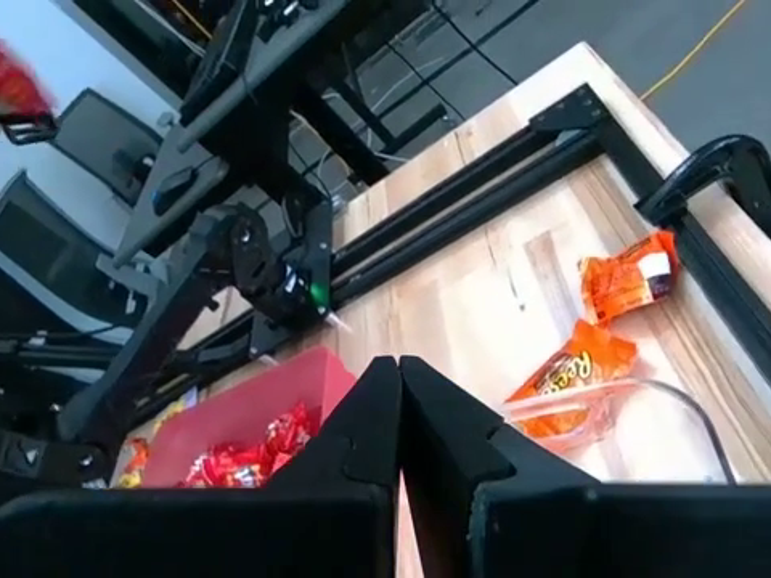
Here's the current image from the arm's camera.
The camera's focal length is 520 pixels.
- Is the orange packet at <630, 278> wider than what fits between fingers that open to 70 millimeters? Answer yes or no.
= No
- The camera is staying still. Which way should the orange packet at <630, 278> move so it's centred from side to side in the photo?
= left
